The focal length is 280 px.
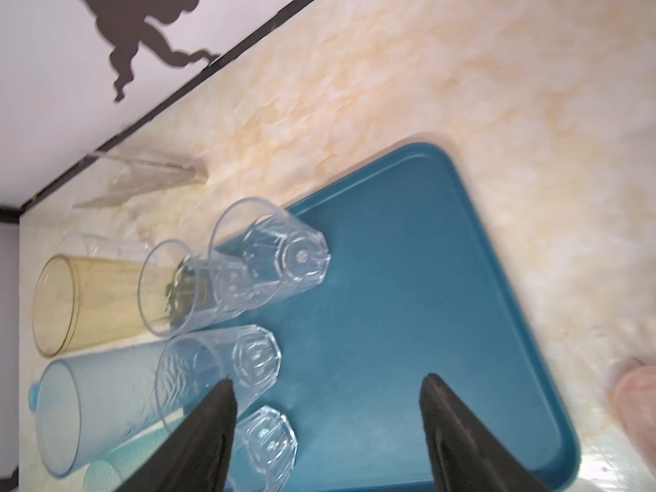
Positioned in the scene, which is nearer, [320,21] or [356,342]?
[356,342]

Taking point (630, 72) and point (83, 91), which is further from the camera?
point (83, 91)

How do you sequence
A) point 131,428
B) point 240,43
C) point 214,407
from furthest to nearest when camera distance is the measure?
1. point 240,43
2. point 131,428
3. point 214,407

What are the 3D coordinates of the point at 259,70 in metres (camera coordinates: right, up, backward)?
(-0.088, 0.213, -0.348)

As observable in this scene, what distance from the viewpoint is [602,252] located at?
0.661ft

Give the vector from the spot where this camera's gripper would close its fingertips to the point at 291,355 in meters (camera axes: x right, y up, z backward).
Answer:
(-0.037, -0.061, -0.201)

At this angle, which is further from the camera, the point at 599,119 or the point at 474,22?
the point at 474,22

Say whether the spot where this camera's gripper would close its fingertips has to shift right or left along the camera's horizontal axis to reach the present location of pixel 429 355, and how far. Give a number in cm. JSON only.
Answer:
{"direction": "right", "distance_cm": 8.9}

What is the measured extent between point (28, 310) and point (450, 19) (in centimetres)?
84.5

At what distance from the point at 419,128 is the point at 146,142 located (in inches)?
16.50

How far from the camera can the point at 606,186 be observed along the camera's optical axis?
202 millimetres

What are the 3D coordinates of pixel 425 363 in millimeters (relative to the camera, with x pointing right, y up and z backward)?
(84, -94, -243)

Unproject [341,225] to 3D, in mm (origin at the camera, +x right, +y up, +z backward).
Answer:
(14, 21, -284)

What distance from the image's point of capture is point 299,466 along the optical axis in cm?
28.8

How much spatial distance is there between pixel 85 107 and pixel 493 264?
2.031 feet

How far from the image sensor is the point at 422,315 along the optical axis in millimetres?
246

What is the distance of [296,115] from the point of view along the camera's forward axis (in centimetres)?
32.0

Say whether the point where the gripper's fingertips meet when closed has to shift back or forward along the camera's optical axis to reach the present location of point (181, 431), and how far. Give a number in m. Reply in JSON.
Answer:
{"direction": "back", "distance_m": 0.024}

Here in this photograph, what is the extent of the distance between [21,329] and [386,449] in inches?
29.55

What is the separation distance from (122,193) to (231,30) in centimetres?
27.3

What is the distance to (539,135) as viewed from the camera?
0.723ft

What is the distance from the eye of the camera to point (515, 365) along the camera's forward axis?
0.217 m

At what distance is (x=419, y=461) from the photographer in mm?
242

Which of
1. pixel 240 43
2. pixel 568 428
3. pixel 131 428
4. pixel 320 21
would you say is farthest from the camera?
pixel 240 43

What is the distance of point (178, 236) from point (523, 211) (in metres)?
0.406

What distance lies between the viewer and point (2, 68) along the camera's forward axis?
36.1 centimetres

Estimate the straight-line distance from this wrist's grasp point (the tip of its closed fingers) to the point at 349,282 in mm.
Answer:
181
